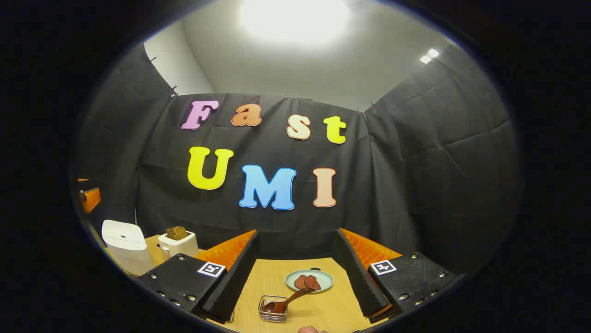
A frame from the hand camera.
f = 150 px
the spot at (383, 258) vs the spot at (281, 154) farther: The spot at (281, 154).
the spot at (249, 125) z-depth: 110.2 centimeters.
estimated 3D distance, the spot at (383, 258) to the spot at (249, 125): 121.1 centimeters.
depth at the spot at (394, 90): 107.9 centimeters.
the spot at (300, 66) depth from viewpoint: 204.9 centimeters.
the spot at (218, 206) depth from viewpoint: 88.2 centimeters.
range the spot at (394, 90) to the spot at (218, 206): 195.9 centimeters.
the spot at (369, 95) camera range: 234.7 centimeters.
